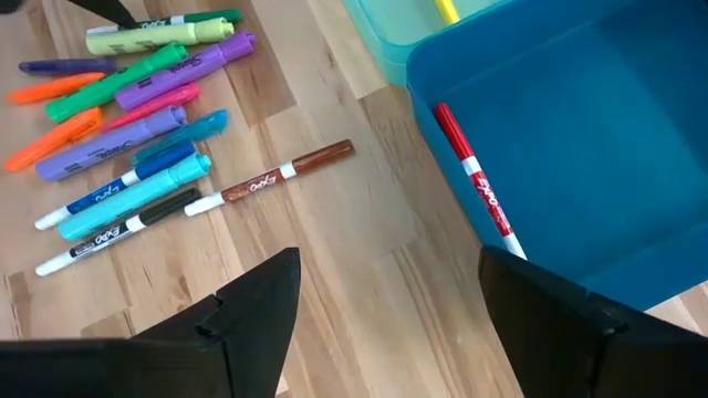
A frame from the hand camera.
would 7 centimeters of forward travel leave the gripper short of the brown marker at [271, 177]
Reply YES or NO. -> YES
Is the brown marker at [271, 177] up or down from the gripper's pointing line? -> down
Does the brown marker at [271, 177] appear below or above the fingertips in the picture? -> above
